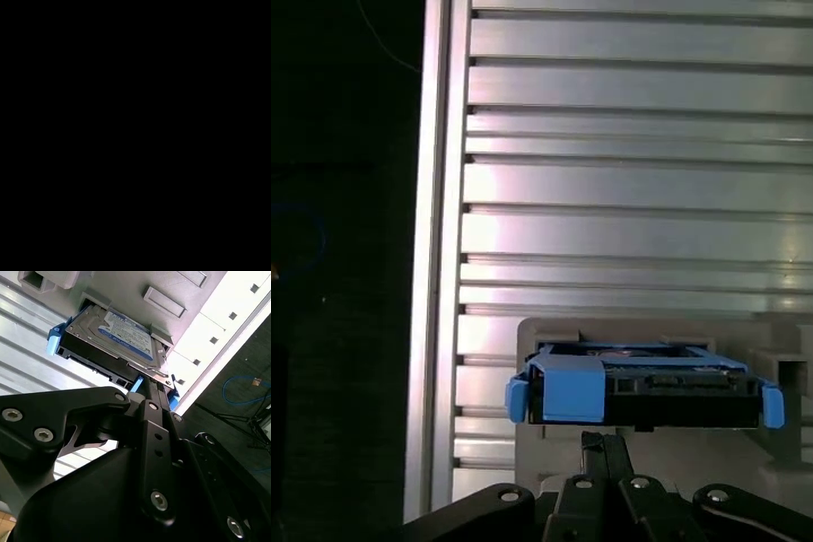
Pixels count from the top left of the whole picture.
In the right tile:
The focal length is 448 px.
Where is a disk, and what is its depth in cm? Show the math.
Location: (646, 383)
Edges: (508, 385), (778, 388)
Size in pixels = sqrt((778 - 508)^2 + (388 - 385)^2) = 270 px
Physical size: about 11.2 cm
Depth = focal length * physical size / size in pixels = 448 * 11.2 / 270 = 18.6 cm
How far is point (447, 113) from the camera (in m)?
0.36
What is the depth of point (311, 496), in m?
1.15
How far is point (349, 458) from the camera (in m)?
1.16
